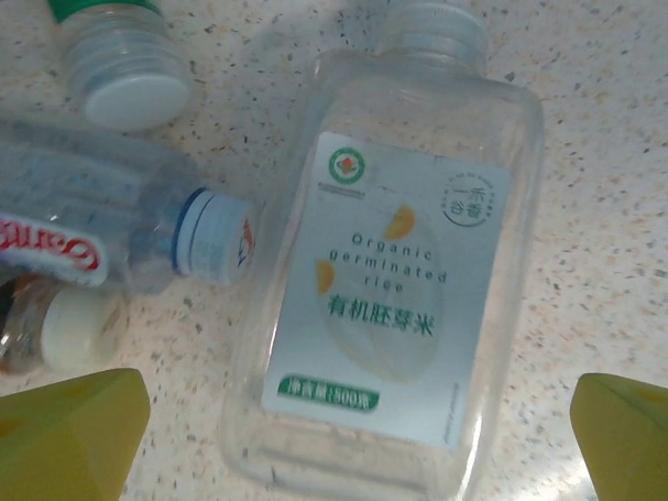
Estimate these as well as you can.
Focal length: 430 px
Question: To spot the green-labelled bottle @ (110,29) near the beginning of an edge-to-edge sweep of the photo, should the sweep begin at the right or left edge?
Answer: left

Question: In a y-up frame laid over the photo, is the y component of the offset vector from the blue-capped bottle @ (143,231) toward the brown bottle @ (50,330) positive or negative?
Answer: negative

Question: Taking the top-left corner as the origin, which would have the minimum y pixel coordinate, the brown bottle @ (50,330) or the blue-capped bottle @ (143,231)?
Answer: the blue-capped bottle

